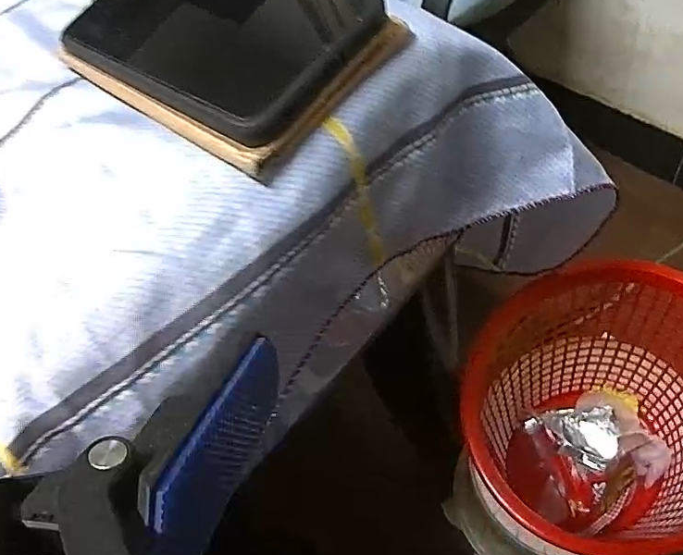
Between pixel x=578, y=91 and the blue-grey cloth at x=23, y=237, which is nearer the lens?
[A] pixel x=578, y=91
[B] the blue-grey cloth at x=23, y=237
B
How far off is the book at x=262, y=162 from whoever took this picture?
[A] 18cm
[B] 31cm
A
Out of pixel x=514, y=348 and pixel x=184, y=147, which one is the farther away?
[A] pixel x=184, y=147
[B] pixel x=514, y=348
B
